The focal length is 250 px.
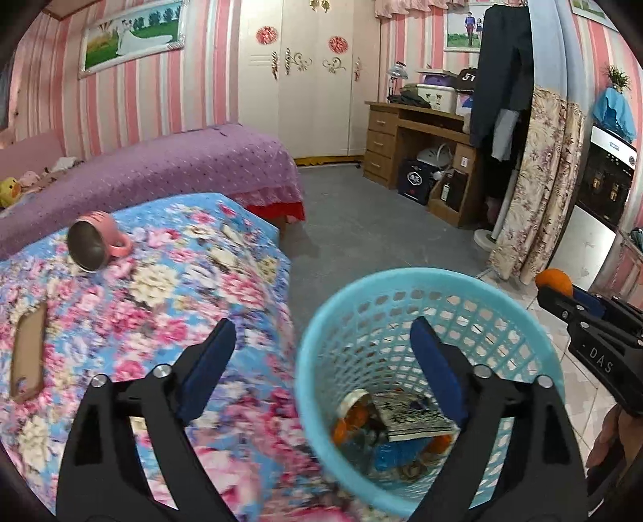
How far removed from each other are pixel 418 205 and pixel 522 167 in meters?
1.016

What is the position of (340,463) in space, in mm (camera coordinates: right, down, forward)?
(11, 116, 102)

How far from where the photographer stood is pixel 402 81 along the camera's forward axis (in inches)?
77.65

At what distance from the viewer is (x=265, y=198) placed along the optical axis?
1.023 metres

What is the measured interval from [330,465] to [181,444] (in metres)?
0.104

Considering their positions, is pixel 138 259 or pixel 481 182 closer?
pixel 138 259

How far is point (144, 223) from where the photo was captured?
1.058 ft

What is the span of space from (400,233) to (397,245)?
0.135 m

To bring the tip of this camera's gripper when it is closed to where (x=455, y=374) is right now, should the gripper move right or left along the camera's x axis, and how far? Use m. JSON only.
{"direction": "right", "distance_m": 0.045}

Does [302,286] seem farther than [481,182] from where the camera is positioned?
No

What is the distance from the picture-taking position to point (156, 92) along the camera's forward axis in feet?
5.876

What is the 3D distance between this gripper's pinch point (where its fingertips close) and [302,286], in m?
0.864

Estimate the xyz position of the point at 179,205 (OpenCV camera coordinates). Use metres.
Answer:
(-0.238, -0.085, 0.364)

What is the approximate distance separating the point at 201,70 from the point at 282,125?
1.222 m

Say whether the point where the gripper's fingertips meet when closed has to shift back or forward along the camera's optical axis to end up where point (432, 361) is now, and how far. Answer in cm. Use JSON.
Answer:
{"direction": "back", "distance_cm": 4.7}

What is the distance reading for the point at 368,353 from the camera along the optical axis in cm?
29.6

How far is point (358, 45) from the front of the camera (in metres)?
1.943

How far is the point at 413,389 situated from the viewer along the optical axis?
0.341m

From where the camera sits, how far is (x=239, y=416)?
129 millimetres

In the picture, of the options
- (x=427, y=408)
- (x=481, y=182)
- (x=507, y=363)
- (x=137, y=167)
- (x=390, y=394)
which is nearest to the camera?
(x=507, y=363)

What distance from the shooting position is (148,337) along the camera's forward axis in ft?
0.566

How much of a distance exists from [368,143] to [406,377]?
214.1 centimetres

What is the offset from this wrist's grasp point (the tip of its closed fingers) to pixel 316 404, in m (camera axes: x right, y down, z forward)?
(-0.002, 0.059, 0.007)

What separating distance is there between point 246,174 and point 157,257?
76.4 centimetres

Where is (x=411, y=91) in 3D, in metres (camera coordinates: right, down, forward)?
(0.782, -1.417, 1.703)

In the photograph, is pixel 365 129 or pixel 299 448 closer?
pixel 299 448

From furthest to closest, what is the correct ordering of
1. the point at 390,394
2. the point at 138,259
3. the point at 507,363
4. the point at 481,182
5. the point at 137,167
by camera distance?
the point at 481,182, the point at 137,167, the point at 390,394, the point at 138,259, the point at 507,363
